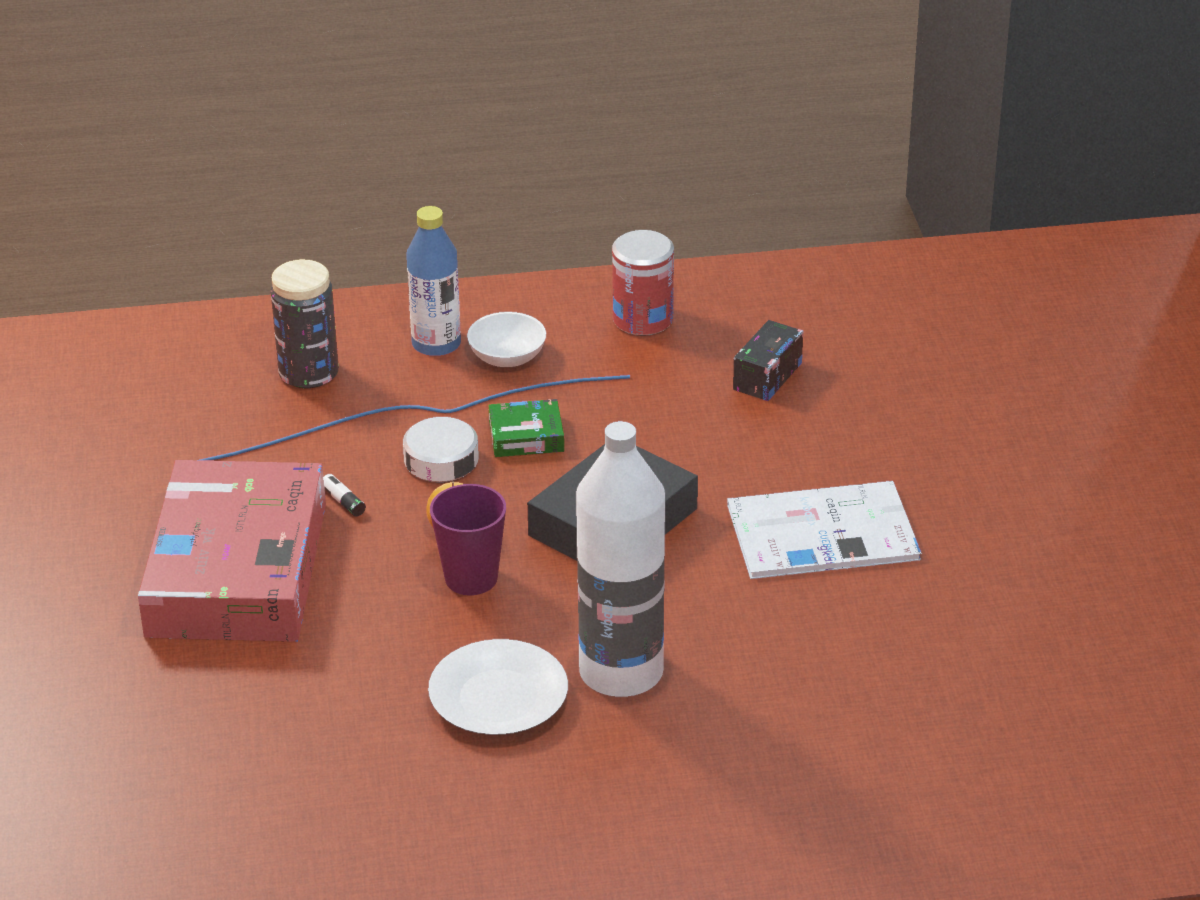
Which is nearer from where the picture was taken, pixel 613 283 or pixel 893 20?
pixel 613 283

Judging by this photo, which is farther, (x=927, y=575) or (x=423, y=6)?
(x=423, y=6)

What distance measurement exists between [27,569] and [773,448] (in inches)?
33.48

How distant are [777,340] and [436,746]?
0.739 m

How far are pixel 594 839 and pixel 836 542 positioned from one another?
512 mm

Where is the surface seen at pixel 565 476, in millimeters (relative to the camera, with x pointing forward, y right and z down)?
(3068, -38, 29)

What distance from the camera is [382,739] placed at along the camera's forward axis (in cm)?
280.9

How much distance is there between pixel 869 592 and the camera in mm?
2983

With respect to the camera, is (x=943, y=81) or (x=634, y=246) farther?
(x=943, y=81)

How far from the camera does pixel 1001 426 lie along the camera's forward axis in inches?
126.56

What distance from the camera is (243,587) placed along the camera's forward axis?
2.905 metres

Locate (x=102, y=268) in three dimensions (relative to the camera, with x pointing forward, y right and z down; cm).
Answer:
(468.4, -84.1, -30.7)

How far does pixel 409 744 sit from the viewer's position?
2802 millimetres

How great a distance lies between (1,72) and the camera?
5.208 metres

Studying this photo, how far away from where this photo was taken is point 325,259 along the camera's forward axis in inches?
185.05

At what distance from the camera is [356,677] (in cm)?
288.2

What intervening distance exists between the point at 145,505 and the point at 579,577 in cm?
58.5
